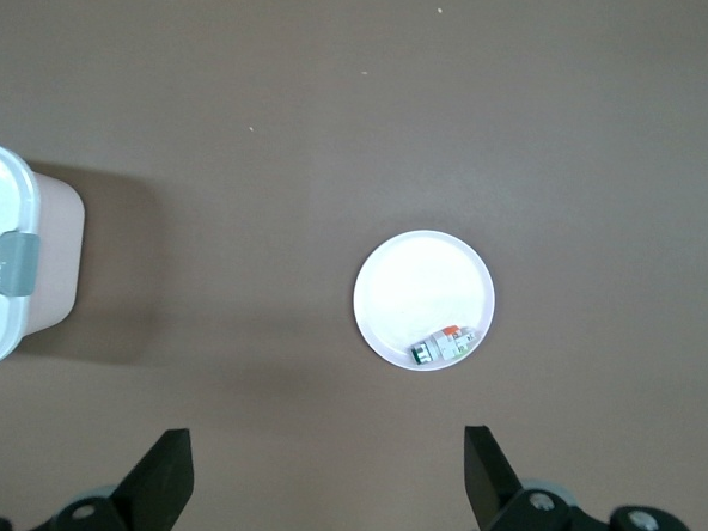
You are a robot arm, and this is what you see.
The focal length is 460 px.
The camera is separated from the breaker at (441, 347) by 59.7 centimeters.
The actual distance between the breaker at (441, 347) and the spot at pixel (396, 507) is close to 23.8 centimeters.
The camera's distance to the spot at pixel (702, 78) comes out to 60.7 centimeters.
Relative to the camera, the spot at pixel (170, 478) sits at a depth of 13.2 centimeters.
